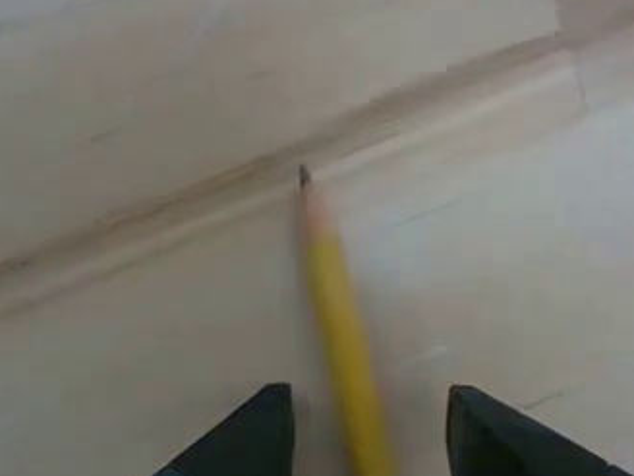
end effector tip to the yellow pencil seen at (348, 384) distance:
1.5 centimetres.
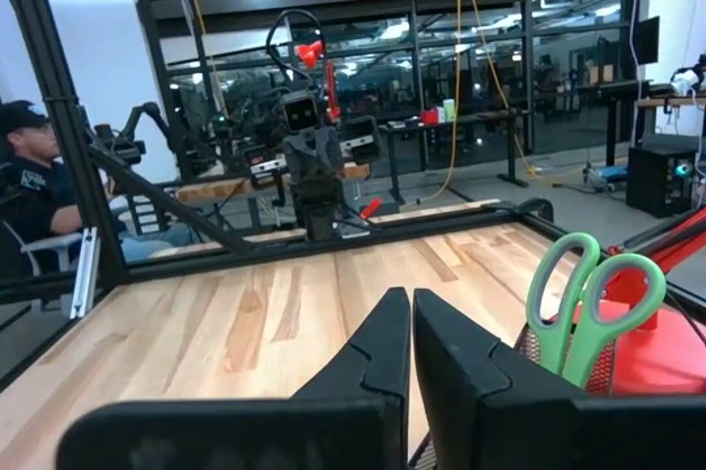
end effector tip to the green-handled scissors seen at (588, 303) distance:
18.8 centimetres.
